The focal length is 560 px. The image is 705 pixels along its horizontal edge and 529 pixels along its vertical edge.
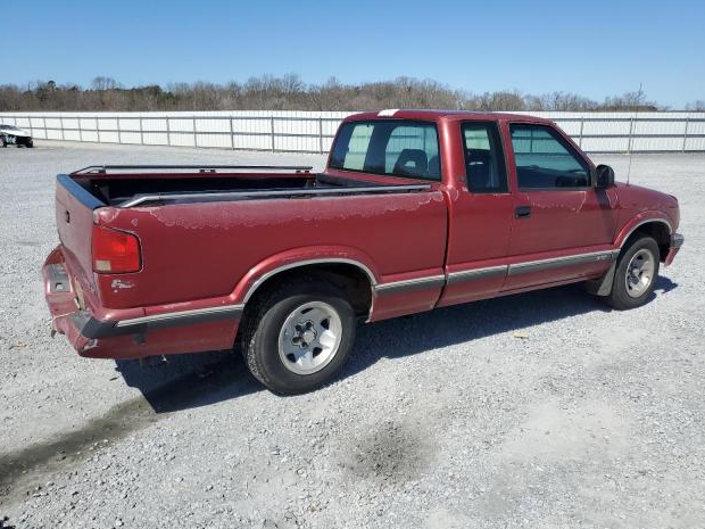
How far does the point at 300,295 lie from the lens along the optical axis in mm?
3685

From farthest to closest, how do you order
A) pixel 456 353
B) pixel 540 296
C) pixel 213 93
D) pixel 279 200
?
pixel 213 93, pixel 540 296, pixel 456 353, pixel 279 200

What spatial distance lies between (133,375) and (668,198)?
5314 mm

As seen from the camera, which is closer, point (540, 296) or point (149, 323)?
point (149, 323)

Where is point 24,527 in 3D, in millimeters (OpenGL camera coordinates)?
(-1501, -1202, -2590)

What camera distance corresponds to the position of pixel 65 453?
125 inches

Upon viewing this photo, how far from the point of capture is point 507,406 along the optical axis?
376cm

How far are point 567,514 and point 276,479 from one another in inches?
58.1

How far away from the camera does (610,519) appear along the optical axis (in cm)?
271

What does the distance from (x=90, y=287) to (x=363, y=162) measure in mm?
2679

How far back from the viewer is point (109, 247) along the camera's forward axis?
3.03 m

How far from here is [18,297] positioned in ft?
18.3

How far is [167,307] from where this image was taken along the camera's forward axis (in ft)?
10.6

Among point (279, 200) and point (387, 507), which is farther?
point (279, 200)

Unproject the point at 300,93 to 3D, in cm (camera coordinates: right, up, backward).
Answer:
(-496, 1635, -5399)

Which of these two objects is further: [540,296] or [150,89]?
[150,89]

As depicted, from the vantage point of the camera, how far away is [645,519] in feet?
8.88

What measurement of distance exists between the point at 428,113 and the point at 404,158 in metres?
0.44

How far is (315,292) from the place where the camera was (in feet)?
12.3

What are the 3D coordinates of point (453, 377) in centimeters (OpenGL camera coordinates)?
(75, -84, -418)

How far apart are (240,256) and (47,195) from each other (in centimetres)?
1162

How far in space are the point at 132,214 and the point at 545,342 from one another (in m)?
3.50

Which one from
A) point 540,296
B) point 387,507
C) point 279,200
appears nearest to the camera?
point 387,507
